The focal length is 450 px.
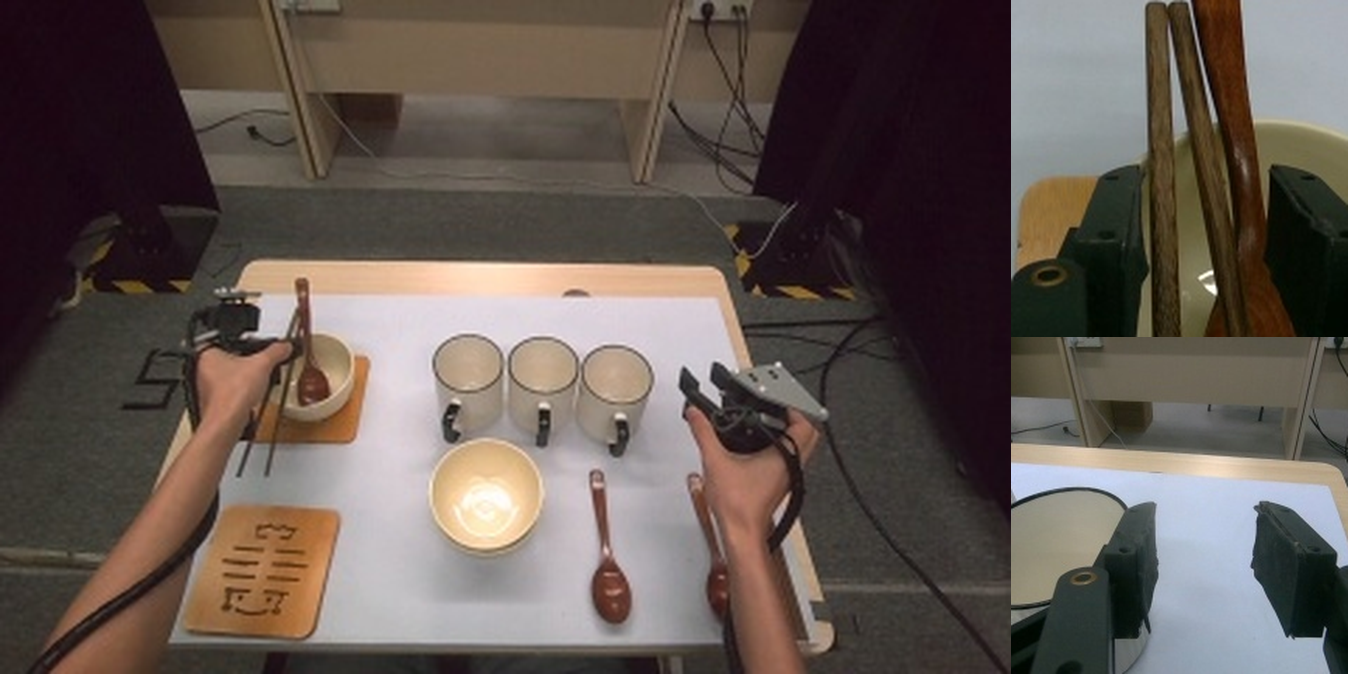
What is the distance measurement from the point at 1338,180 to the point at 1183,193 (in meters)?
0.051

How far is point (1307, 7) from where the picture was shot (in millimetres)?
266

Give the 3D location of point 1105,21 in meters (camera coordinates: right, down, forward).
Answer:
(-0.039, -0.078, 0.236)

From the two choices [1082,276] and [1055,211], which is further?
[1055,211]

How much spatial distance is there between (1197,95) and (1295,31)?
0.515ft

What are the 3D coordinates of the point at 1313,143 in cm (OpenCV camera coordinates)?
(4.2, -0.8, 14.0)

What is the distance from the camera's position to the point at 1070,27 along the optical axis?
0.231 meters

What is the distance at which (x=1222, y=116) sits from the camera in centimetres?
12.9

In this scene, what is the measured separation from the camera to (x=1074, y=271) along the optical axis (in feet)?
0.228

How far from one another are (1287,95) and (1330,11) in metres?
0.074

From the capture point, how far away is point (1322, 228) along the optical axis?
0.076 meters

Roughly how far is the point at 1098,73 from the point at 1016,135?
2.02 inches

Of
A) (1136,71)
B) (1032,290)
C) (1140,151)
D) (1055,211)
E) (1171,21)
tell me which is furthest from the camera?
(1136,71)

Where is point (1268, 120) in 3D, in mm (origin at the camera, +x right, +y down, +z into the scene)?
(27, -14, 136)

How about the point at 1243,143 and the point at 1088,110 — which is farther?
the point at 1088,110

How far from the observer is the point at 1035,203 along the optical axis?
0.181 metres

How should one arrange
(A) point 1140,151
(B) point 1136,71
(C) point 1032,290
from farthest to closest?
(B) point 1136,71
(A) point 1140,151
(C) point 1032,290

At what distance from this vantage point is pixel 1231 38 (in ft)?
0.418

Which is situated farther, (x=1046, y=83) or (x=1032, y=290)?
(x=1046, y=83)

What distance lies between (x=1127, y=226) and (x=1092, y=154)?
0.126 meters

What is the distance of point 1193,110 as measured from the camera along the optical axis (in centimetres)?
11.6

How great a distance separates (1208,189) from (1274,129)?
49 millimetres

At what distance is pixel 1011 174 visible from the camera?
0.622 feet
